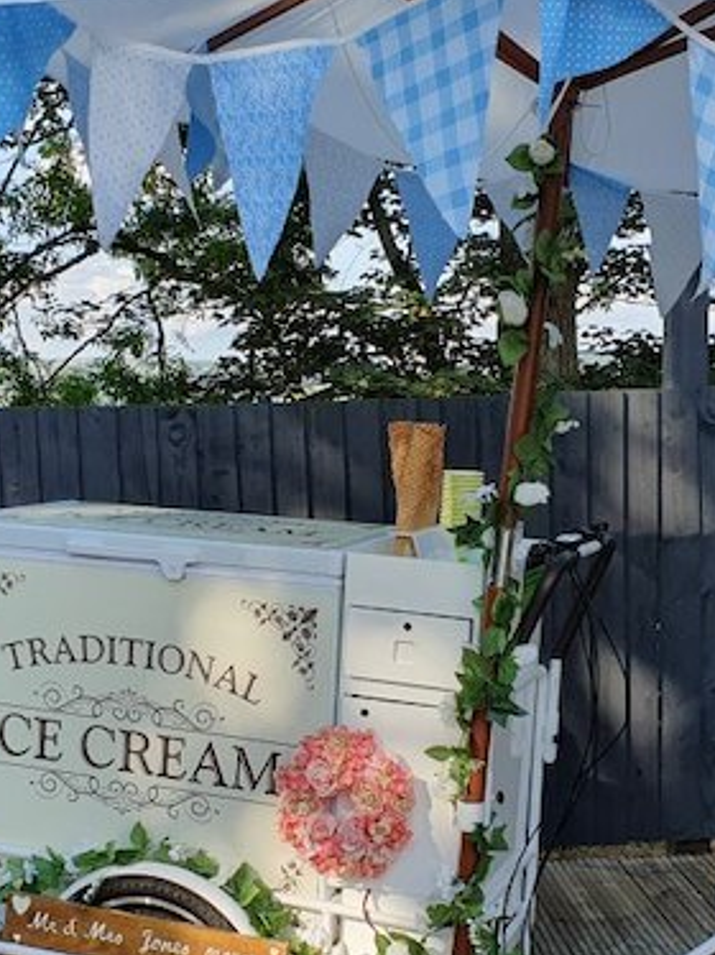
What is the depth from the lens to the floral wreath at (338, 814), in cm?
262.5
